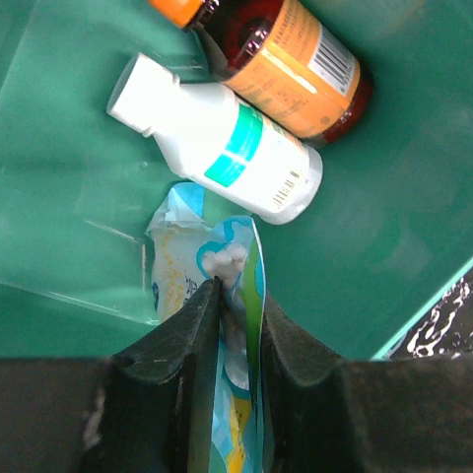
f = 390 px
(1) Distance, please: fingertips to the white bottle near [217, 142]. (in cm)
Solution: 6.1 cm
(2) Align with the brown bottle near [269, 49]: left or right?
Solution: right
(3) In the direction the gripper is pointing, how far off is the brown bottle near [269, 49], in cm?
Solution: 6.8 cm
